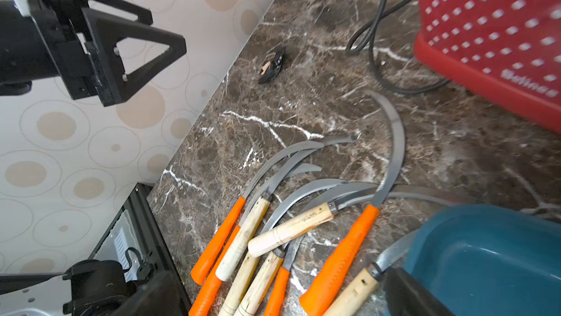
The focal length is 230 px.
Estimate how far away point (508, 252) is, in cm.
21.3
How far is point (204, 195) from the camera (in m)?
0.479
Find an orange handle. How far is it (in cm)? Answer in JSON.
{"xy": [315, 301], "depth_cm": 28.1}
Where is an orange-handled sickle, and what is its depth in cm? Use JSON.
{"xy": [198, 313], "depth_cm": 35.9}
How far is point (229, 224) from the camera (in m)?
0.402
